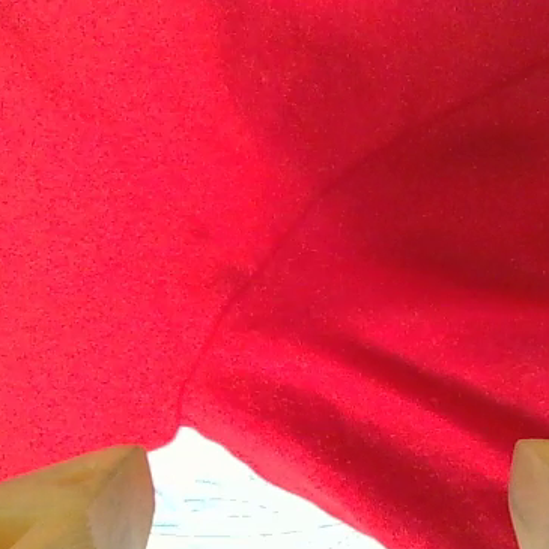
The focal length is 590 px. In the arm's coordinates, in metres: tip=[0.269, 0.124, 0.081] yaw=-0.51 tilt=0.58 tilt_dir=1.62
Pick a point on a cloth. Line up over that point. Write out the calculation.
Cloth: pixel (366, 185)
Where the gripper would land: (411, 390)
Offset right in the picture ≈ -0.012 m
Offset up in the picture ≈ 0.055 m
Picture right, in the arm's axes = (cos(yaw), sin(yaw)) = (cos(-0.51), sin(-0.51)) = (0.873, -0.488)
Picture up, in the arm's axes = (-sin(yaw), cos(yaw)) = (0.488, 0.873)
Move = offset right × picture right + offset up × picture up = -0.012 × (0.873, -0.488) + 0.055 × (0.488, 0.873) = (0.016, 0.054) m
Target = tip + move = (0.269, 0.124) + (0.016, 0.054) = (0.285, 0.178) m
Distance to move = √(0.016² + 0.054²) = 0.056 m
Lined up already (within 0.02 m)? 0.056 ≥ 0.02, so no
